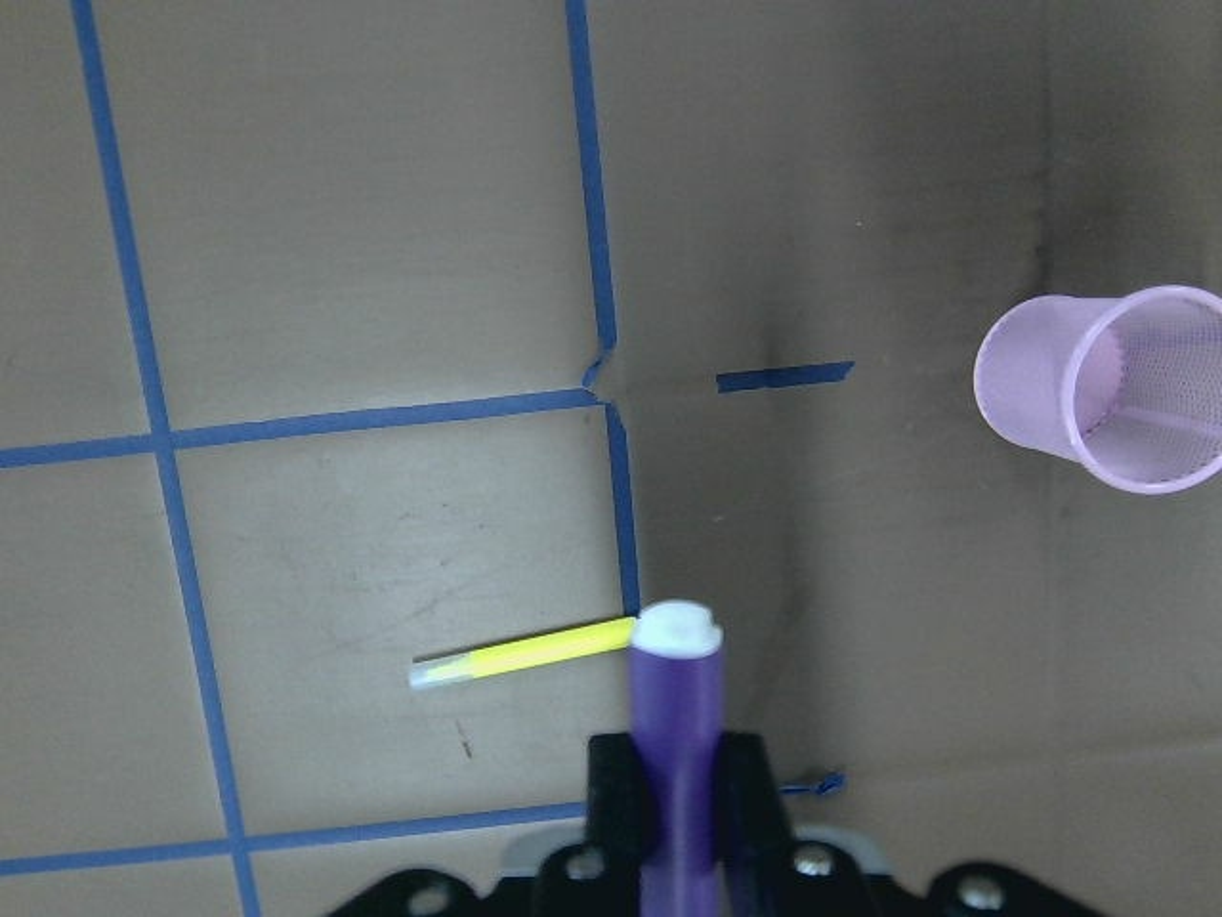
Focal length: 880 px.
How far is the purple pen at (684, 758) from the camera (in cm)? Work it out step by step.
Physical size ≈ 1.2 cm
Endpoints: (642, 758), (713, 758)
Apparent size = 713 - 642 = 71 px
Distance from the camera = focal length · physical size / apparent size = 880 · 1.2 / 71 = 14.9 cm
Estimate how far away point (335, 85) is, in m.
0.440
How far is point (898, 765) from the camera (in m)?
0.516
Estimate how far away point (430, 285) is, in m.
0.459
